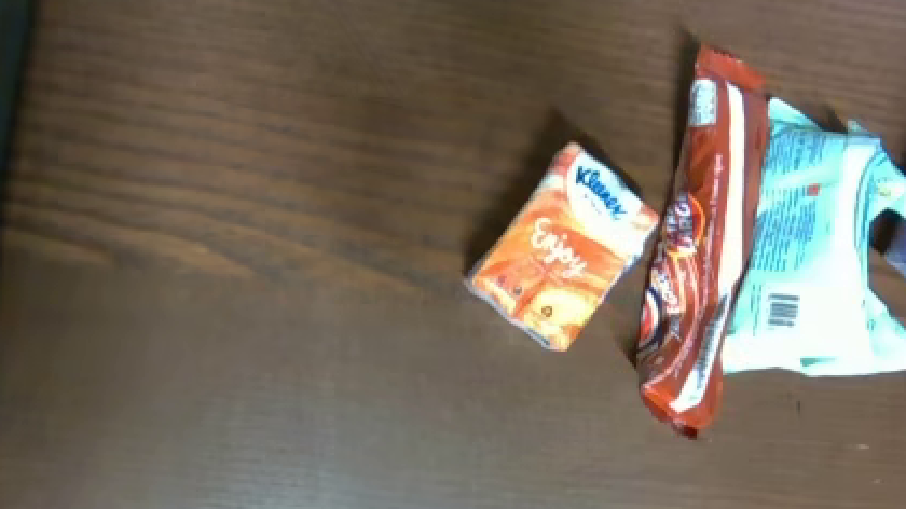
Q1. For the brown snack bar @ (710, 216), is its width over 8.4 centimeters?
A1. nope

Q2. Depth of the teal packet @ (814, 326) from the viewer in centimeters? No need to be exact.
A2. 29

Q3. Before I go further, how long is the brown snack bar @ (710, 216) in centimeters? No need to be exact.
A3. 16

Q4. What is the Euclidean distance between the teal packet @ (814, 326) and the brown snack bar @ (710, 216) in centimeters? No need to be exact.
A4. 6

